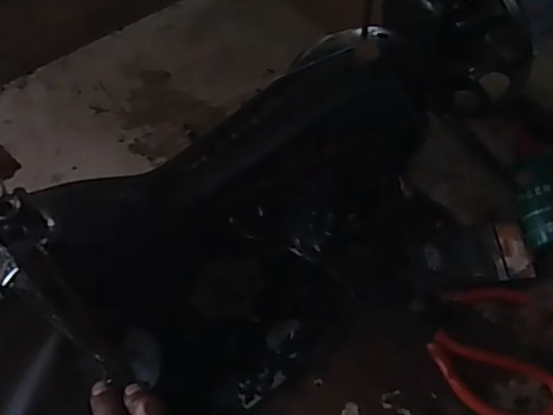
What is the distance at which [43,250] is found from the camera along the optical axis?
0.913 ft

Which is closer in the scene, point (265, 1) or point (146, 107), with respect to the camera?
point (146, 107)

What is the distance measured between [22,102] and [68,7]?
7.02 inches

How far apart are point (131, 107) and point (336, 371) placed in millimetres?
330

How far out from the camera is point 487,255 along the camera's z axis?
1.497 feet

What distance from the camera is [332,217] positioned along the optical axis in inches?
17.93

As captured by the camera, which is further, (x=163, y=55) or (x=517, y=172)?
(x=163, y=55)

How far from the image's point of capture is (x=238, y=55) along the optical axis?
60.8cm

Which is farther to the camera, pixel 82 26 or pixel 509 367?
pixel 82 26

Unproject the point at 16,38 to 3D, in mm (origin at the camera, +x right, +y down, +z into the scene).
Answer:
(-302, -197, 678)

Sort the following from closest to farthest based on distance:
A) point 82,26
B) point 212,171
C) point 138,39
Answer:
point 212,171 → point 138,39 → point 82,26

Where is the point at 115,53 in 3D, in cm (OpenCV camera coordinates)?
(-17.5, -16.8, 63.0)

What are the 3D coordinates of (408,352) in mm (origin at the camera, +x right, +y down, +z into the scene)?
(99, 108, 433)

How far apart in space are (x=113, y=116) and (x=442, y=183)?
32.7cm

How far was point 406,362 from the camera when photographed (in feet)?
1.41

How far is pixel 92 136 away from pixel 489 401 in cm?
41.8

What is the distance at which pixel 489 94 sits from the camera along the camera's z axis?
1.379ft

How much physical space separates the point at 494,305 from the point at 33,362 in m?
0.34

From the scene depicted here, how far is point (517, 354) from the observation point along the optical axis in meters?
0.43

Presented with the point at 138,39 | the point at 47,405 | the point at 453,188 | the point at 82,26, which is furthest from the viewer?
the point at 82,26

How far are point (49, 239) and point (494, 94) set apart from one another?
0.32m

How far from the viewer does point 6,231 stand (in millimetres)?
285

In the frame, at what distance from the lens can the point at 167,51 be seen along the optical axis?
2.063 ft
